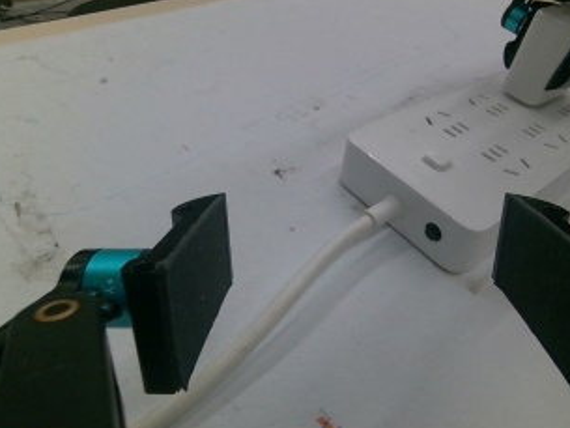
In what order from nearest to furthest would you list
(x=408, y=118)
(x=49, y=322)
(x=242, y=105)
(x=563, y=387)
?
(x=49, y=322), (x=563, y=387), (x=408, y=118), (x=242, y=105)

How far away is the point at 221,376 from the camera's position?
0.148 m

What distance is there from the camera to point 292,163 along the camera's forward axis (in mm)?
238

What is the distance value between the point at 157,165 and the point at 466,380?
0.612 feet

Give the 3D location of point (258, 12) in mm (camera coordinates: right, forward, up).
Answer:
(-25, 406, 200)

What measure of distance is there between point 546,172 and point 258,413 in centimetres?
17.6

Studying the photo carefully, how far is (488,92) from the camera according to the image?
24.9cm

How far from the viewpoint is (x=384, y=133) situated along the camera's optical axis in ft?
0.689

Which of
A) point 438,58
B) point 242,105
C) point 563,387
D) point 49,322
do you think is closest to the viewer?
point 49,322

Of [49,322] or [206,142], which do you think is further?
[206,142]

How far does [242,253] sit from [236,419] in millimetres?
73

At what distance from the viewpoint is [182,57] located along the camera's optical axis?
330mm

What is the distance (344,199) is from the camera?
8.57 inches

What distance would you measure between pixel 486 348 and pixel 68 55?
1.122 feet

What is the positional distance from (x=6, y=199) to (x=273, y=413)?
16.7 centimetres

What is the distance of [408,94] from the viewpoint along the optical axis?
0.995ft

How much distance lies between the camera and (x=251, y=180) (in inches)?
8.91

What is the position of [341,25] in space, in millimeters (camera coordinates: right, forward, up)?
(55, 395, 185)

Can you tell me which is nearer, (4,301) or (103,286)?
(103,286)

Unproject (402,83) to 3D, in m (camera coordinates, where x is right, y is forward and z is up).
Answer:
(0.094, 0.316, 0.104)

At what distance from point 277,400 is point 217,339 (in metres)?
0.033

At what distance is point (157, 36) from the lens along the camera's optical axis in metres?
0.354
